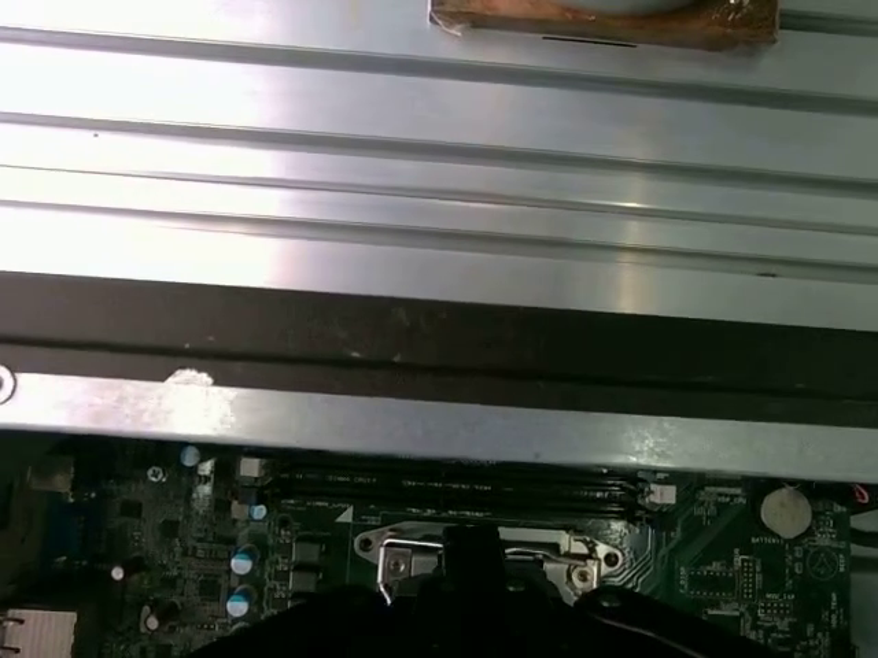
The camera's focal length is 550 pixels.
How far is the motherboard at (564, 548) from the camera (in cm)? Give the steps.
Real size ≈ 30.4 cm
Opposite edges: (41, 548), (848, 548)
Apparent size = 848 − 41 = 807 px
Distance from the camera = focal length × real size ÷ apparent size = 550 × 30.4 ÷ 807 = 20.7 cm
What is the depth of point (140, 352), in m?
0.063
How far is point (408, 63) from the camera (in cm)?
24.6
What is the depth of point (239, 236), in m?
0.241
